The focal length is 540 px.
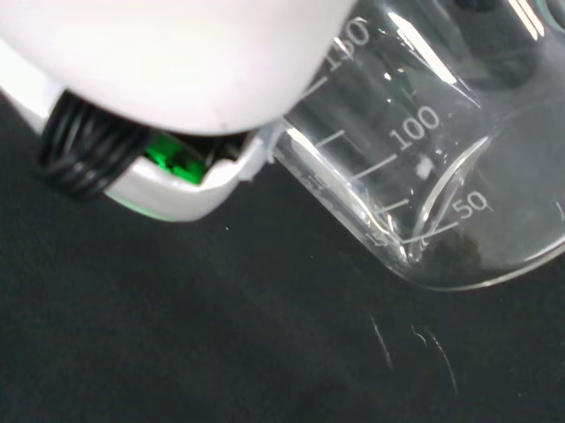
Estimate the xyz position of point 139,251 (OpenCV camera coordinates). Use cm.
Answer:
(-6.1, 1.7, 22.8)

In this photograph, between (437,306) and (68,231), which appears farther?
(437,306)

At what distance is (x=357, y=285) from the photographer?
10.19 inches

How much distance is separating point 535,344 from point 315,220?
138mm

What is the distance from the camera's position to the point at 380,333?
10.18 inches

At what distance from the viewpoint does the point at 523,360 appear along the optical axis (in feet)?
0.927

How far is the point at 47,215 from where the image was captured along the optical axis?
0.716ft

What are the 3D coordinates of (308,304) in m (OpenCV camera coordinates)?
(0.011, 0.043, 0.249)

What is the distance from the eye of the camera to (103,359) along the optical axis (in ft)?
0.708

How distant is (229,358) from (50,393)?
0.070 meters

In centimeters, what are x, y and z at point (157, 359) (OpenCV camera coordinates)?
(-5.2, 6.0, 22.3)

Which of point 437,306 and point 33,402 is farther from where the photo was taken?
point 437,306

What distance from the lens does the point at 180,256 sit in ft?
0.765

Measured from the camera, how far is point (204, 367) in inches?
8.98

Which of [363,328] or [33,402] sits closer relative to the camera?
[33,402]

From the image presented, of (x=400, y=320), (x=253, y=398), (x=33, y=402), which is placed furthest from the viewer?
(x=400, y=320)

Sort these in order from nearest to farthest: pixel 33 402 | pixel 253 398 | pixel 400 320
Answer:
1. pixel 33 402
2. pixel 253 398
3. pixel 400 320

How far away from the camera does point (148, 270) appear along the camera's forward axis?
228mm

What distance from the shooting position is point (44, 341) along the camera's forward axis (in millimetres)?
210

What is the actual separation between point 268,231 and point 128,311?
0.070 meters

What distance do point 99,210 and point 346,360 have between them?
0.129 metres

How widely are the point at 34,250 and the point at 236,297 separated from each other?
3.29 inches
